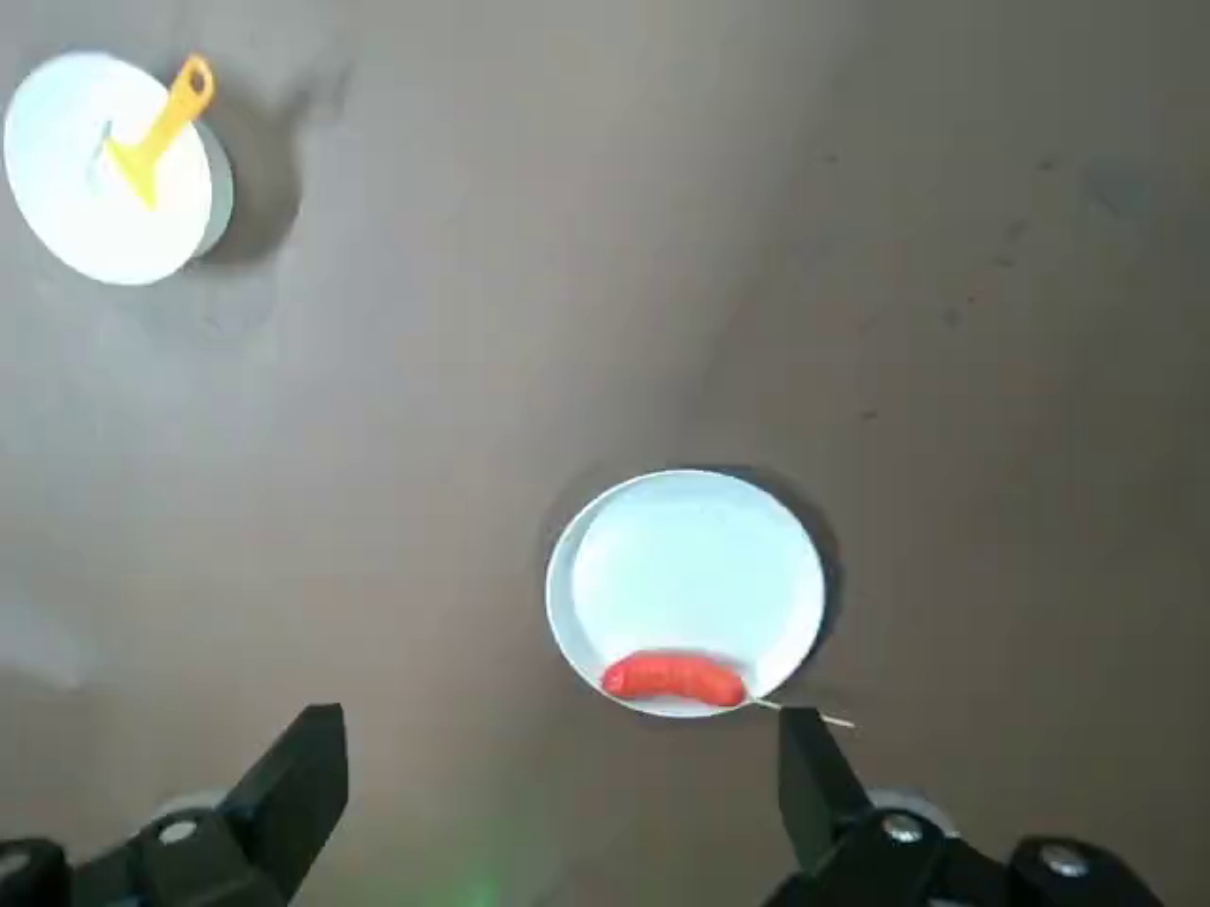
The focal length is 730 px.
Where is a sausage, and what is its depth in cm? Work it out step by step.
Pixel: (674, 679)
Edge pixels: (606, 671), (743, 683)
Size in the image = √((743 − 606)² + (683 − 671)²) = 138 px
Actual size ≈ 9.4 cm
Distance from the camera = focal length × actual size ÷ size in the image = 730 × 9.4 ÷ 138 = 49.7 cm
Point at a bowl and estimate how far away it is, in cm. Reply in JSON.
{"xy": [95, 191], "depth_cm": 44.2}
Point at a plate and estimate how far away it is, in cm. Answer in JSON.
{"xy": [689, 565], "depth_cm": 49.6}
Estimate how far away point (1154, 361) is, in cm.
43.9
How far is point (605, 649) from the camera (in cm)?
51.9
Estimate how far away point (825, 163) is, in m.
0.421
